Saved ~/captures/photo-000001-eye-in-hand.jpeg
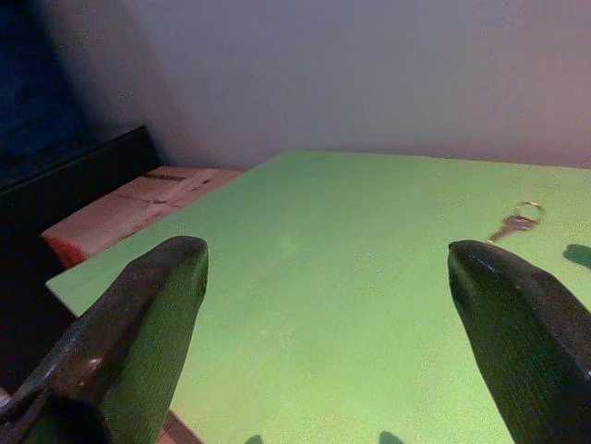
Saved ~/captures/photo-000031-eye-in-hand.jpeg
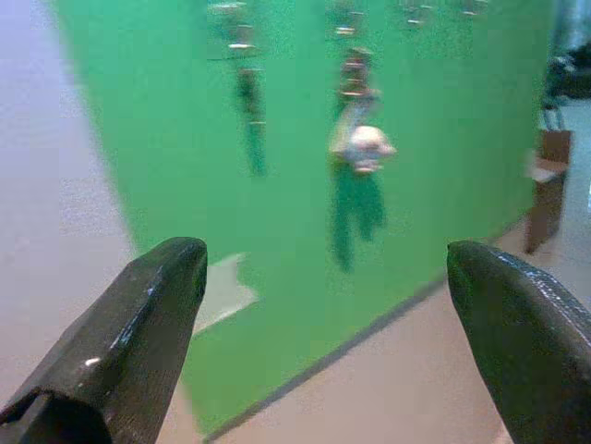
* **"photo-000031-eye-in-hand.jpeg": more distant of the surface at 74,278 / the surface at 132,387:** The surface at 74,278.
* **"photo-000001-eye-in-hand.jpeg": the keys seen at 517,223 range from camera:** 38 cm.
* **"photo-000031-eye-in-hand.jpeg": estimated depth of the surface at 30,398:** 5 cm.
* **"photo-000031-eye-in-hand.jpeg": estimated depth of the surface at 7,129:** 17 cm.
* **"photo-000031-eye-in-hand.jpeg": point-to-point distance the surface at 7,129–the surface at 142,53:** 7 cm.
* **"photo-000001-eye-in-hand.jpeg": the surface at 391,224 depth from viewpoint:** 43 cm.
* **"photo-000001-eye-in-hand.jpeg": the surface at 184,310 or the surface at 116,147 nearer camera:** The surface at 184,310.
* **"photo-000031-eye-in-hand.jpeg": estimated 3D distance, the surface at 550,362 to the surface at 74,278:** 21 cm.
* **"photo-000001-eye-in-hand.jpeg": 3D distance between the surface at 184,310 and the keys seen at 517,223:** 39 cm.
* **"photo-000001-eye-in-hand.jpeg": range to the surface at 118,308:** 6 cm.
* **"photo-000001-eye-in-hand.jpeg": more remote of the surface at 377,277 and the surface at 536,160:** The surface at 536,160.
